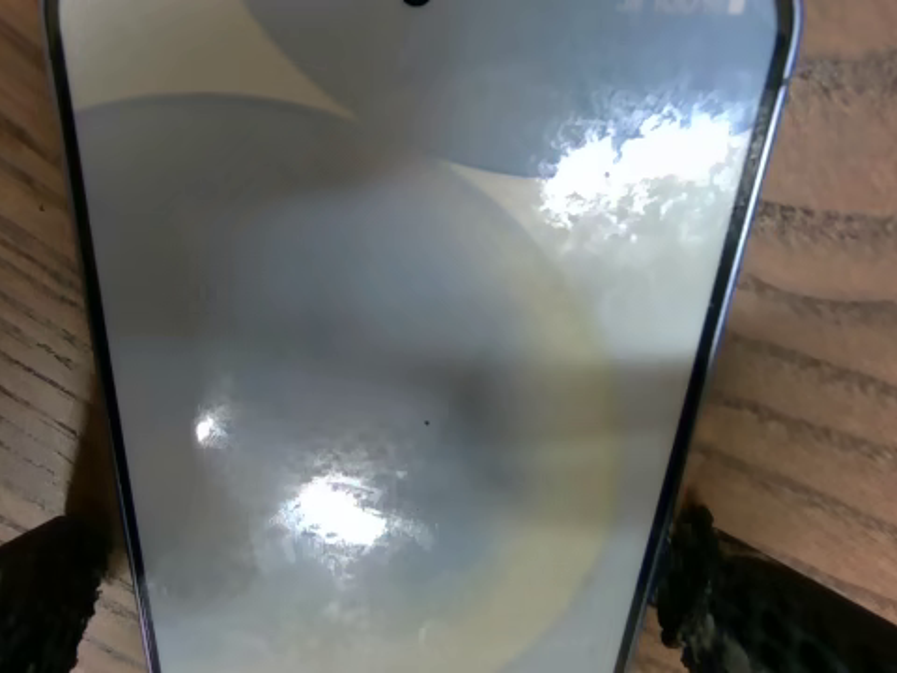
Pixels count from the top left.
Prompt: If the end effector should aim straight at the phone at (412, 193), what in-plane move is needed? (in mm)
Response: In the plane perpendicular to the gripper's axis, the tool must move to align with the phone at (412, 193) by 3 millimeters right and 57 millimeters up.

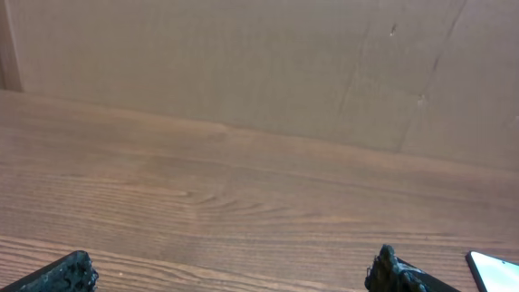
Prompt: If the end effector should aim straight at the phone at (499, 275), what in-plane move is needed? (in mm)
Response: In the plane perpendicular to the gripper's axis, the tool must move to align with the phone at (499, 275) by 302 millimeters right and 190 millimeters down.

